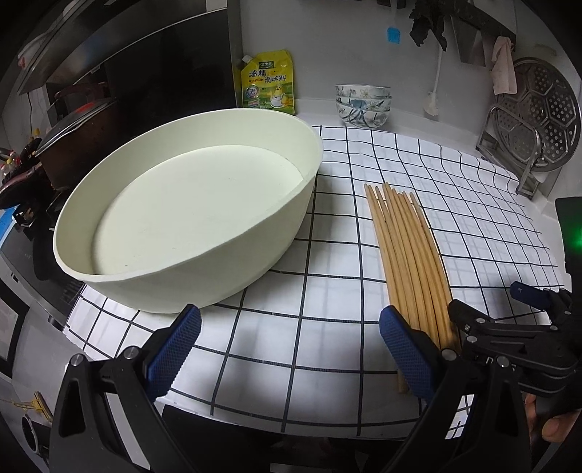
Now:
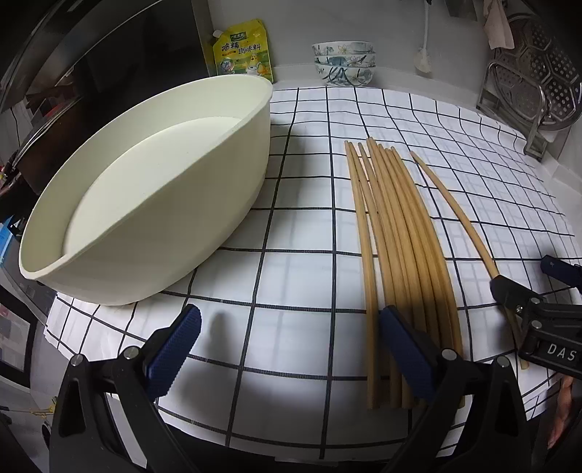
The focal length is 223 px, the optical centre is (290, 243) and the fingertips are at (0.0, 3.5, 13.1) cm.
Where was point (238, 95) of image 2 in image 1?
[276, 131]
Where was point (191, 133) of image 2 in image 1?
[228, 159]
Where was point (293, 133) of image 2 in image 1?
[320, 172]
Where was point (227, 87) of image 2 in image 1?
[264, 121]
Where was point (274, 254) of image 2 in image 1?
[315, 277]
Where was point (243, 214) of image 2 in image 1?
[289, 244]
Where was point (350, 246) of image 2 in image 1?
[374, 274]
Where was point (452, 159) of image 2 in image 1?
[452, 202]
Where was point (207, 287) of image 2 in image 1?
[259, 302]
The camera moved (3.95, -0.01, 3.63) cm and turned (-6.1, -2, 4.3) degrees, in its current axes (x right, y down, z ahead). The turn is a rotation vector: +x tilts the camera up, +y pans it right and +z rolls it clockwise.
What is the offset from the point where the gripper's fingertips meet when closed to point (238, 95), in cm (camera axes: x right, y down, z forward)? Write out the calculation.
Same point in image 1: (276, 131)
Lens distortion: too large to triangulate
Depth by eye ~ 21.0 cm
Right of the camera ~ -6.1 cm
Down from the camera ~ -17.1 cm
Offset = (right, down, depth) - fingertips = (-6.1, -17.1, 21.0) - (0.0, 3.5, 13.1) = (-6.1, -20.6, 7.9) cm
If I closed now, would that point be between the fingertips? no
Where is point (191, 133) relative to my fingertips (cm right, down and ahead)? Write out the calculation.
Same point in image 1: (228, 159)
Lens distortion: too large to triangulate
Depth by eye ~ 23.3 cm
Right of the camera ~ -12.4 cm
Down from the camera ~ -13.8 cm
Offset = (right, down, depth) - fingertips = (-12.4, -13.8, 23.3) - (0.0, 3.5, 13.1) = (-12.4, -17.3, 10.2) cm
If I closed now, would that point be between the fingertips? no
